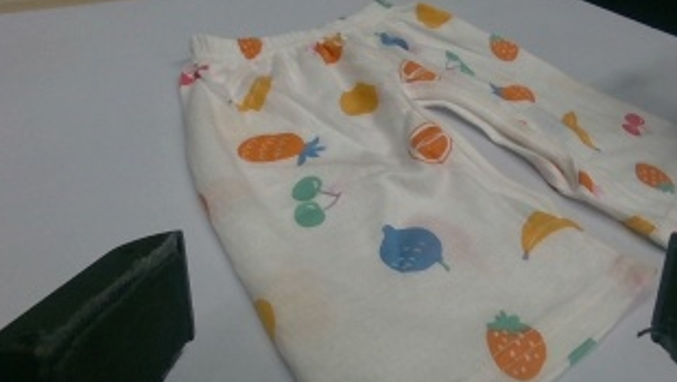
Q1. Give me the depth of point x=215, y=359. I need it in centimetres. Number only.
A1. 16.2

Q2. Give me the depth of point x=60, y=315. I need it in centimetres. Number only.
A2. 6.3

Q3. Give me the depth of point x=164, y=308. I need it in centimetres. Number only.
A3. 8.0

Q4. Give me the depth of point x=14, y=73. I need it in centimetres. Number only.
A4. 28.8

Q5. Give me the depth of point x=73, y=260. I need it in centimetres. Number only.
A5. 19.0

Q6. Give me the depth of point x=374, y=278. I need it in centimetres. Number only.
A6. 19.2

